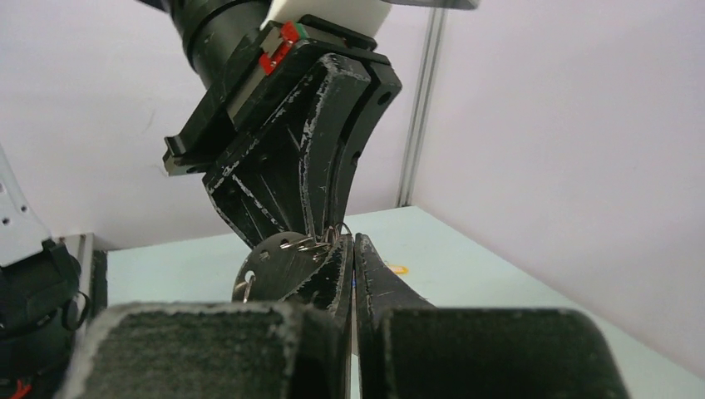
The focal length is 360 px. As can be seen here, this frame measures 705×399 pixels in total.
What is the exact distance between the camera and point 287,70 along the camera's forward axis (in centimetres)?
12.7

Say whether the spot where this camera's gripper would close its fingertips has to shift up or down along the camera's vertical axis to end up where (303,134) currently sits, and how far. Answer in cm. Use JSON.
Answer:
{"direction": "up", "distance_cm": 4.3}

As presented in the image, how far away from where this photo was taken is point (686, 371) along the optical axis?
518mm

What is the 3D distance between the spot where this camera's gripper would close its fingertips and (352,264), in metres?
0.040

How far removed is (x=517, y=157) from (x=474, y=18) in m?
0.321

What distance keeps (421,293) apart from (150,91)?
58.5 cm

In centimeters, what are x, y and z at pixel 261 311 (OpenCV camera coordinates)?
(-0.9, 1.1, 3.4)

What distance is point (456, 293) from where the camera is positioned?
24.72 inches

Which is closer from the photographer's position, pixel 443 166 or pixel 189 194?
pixel 189 194

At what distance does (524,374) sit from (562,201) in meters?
0.729

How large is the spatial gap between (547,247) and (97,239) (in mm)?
859

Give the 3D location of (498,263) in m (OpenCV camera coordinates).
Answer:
(0.298, 0.131, 0.742)

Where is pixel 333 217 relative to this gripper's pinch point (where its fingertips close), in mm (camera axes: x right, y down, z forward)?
(-10, -9, 22)

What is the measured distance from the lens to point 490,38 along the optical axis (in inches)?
29.48

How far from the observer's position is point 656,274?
0.549 metres

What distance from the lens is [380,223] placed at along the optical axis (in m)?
0.852

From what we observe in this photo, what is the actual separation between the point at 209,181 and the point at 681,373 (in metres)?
0.691

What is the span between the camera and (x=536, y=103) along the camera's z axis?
2.229 ft

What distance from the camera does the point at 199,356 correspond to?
31 mm

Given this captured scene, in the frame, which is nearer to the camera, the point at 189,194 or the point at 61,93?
the point at 61,93

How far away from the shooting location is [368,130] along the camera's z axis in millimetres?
170

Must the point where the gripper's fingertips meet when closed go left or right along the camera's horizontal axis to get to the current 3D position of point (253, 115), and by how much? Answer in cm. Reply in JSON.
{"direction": "left", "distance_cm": 4.0}

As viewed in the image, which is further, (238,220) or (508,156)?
(508,156)

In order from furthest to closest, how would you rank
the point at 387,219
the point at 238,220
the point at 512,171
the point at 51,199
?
the point at 387,219
the point at 512,171
the point at 51,199
the point at 238,220

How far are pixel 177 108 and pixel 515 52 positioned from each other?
2.155 ft

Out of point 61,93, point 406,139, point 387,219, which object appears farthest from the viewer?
point 406,139

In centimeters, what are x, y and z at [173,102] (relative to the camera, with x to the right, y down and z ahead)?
(-32.9, -17.8, 64.3)
